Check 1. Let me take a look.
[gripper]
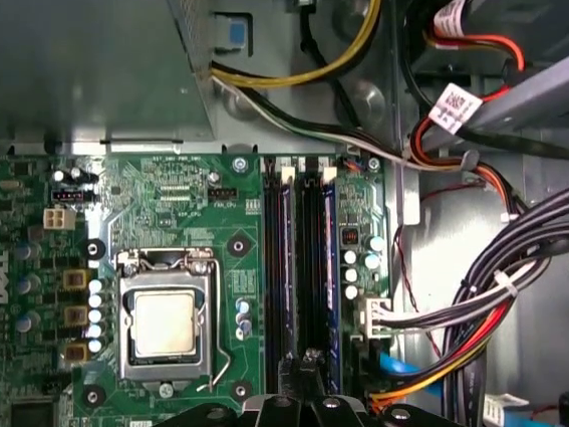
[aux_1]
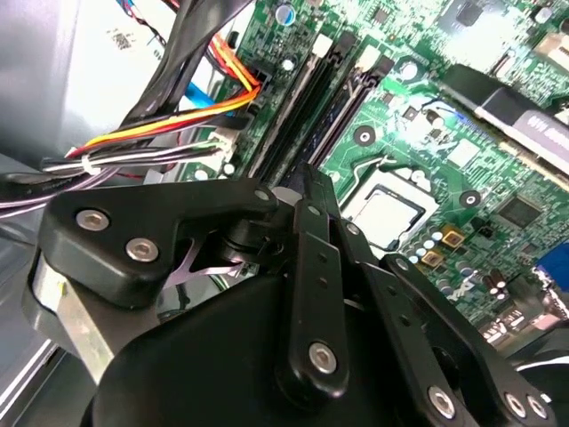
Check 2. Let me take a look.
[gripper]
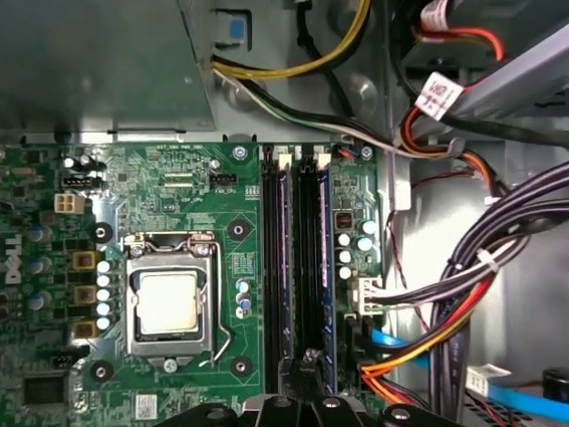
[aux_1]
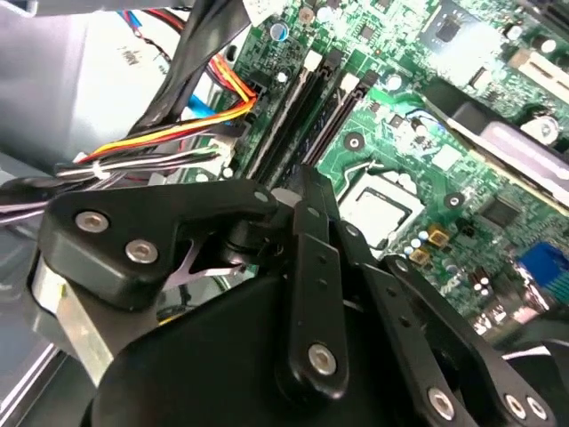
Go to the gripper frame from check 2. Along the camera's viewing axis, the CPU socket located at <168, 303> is 21.1 centimetres out.
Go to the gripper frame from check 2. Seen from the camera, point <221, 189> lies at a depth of 22.4 centimetres.
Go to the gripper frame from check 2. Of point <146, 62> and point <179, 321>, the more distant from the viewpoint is point <179, 321>.
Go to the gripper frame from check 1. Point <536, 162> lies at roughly 19.3 centimetres from the camera.
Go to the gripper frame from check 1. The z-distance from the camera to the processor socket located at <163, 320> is 19.9 centimetres.
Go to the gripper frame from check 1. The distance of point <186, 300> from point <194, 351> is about 2.6 centimetres.
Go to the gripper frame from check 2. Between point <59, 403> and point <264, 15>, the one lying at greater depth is point <264, 15>.
